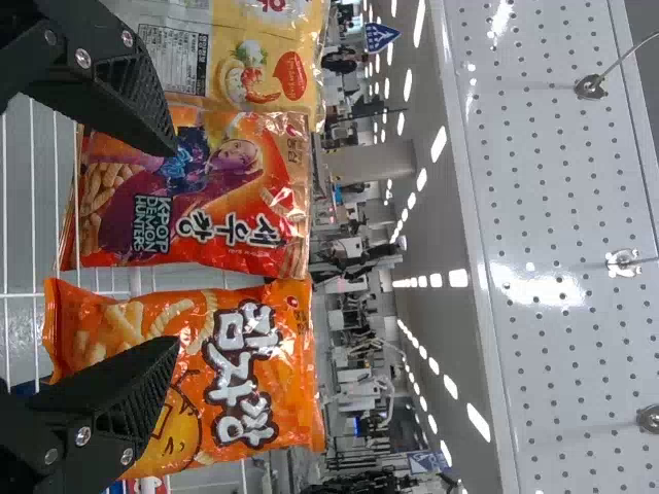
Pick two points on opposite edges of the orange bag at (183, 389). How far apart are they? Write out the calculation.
Physical size: about 13.9 cm
Endpoints: (183, 291), (183, 468)
Size in pixels = 468 - 291 = 177 px
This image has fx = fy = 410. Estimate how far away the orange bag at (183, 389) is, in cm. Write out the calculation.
Depth = focal length * physical size / size in pixels = 410 * 13.9 / 177 = 32.2 cm
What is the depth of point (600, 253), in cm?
37.9
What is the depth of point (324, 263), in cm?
445.2
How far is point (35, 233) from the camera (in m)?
0.334
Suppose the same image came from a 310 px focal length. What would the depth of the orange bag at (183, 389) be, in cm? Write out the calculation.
Depth = focal length * physical size / size in pixels = 310 * 13.9 / 177 = 24.3 cm
